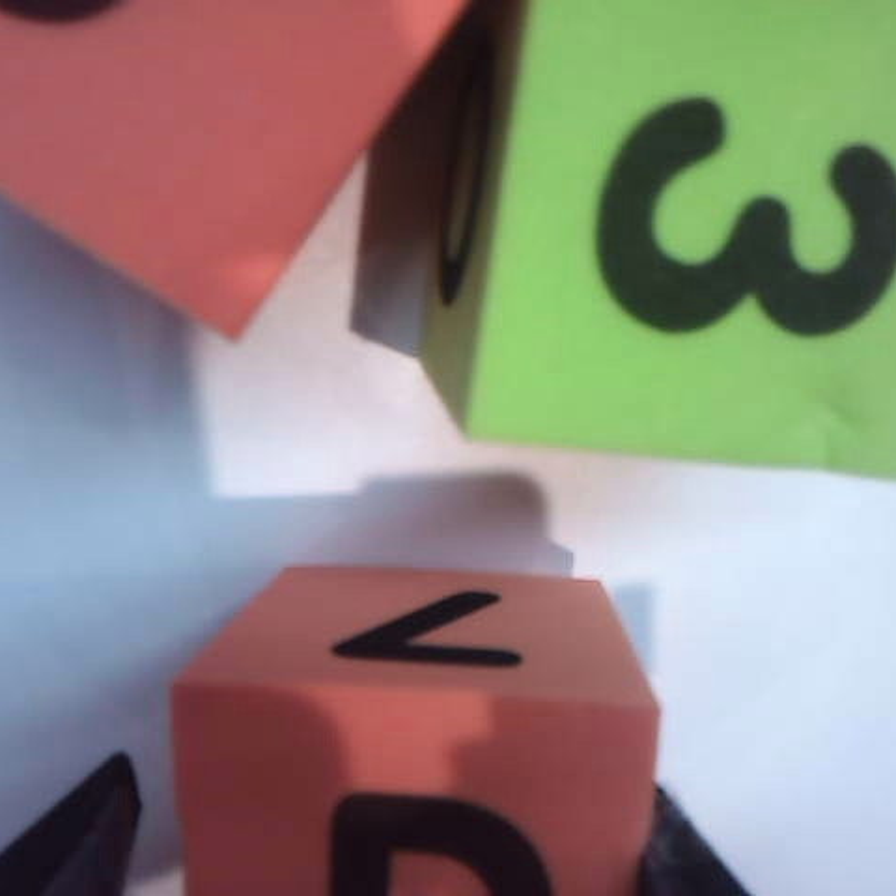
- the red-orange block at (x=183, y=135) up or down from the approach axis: up
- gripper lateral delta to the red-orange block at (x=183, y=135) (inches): 0.6 left
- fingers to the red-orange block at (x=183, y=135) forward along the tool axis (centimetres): 1.3
